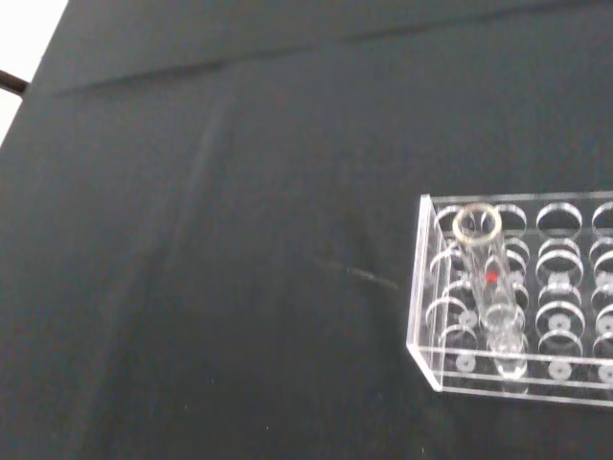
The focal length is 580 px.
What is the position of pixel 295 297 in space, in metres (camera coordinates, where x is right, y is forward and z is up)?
(-0.009, 0.392, -0.045)

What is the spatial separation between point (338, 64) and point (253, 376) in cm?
26.0

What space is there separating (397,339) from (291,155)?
6.79 inches

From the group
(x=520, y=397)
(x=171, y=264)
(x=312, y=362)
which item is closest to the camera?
(x=520, y=397)

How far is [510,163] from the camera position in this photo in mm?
383

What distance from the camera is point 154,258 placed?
1.481 feet

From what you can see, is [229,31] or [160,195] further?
[229,31]

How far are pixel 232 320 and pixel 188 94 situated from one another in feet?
0.763

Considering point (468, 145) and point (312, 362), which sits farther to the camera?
point (468, 145)

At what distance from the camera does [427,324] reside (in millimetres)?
291

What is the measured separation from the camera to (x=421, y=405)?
33.1 cm

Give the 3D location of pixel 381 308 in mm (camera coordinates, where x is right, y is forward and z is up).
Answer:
(46, 367, -49)

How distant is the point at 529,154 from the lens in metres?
0.382

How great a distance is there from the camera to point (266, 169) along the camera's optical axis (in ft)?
1.492

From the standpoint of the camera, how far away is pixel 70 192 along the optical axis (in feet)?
1.715

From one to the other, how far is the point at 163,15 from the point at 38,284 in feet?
0.980

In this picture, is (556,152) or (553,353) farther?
(556,152)

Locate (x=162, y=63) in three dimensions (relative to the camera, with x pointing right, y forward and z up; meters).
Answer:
(-0.141, 0.565, 0.161)

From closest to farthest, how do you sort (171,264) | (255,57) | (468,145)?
(468,145)
(171,264)
(255,57)

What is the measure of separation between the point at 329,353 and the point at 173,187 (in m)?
0.203

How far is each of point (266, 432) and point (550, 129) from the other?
0.264m

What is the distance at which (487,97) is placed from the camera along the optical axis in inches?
16.33

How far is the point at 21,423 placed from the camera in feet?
1.381
